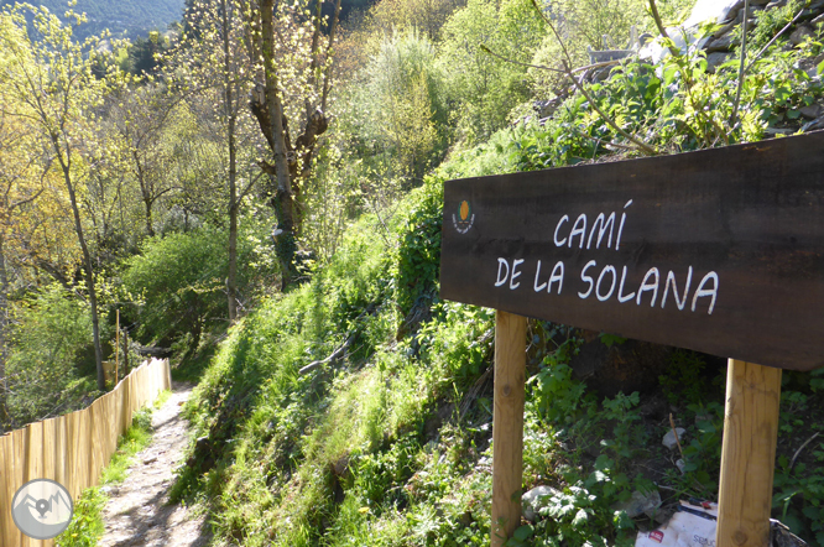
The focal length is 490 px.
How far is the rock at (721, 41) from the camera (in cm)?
397.1
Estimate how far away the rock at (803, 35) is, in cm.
346.1
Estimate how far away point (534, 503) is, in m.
2.447
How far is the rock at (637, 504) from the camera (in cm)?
214.8
